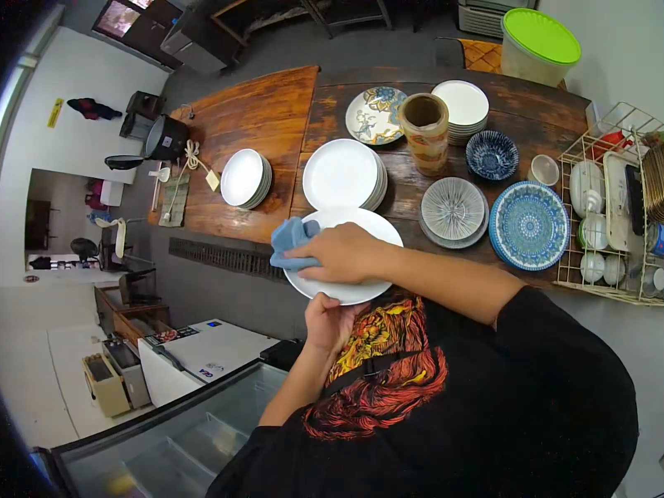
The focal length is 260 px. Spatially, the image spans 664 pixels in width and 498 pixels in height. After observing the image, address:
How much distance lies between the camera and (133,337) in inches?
65.94

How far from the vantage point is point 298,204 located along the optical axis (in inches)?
35.23

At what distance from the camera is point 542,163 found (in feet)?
1.598

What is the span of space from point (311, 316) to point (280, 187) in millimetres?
661

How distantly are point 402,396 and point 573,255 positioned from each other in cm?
76.4

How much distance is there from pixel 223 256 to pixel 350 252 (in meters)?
1.878

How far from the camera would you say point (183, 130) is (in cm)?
115.5

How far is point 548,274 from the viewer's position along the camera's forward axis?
537 mm

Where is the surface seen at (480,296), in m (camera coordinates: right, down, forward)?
(0.204, 0.068, 0.308)

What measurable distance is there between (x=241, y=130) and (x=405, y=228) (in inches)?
32.98

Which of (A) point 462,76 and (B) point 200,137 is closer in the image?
(A) point 462,76

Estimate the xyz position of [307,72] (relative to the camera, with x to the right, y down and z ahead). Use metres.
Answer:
(-0.125, -0.738, 0.891)

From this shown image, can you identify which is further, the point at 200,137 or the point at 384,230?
the point at 200,137

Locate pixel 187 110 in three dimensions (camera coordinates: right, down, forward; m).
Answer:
(-0.928, -0.843, 1.234)

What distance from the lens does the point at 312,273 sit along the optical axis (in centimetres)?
39.5

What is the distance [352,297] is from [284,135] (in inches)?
30.28

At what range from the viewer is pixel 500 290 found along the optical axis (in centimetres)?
30.0

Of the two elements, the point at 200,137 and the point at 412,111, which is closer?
the point at 412,111

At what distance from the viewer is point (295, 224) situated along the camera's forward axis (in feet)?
1.486

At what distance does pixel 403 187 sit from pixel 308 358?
0.589 metres

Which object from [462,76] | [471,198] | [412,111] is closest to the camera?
[412,111]

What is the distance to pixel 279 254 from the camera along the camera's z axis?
1.419 feet

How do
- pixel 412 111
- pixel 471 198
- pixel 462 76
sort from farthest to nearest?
pixel 462 76 > pixel 471 198 > pixel 412 111
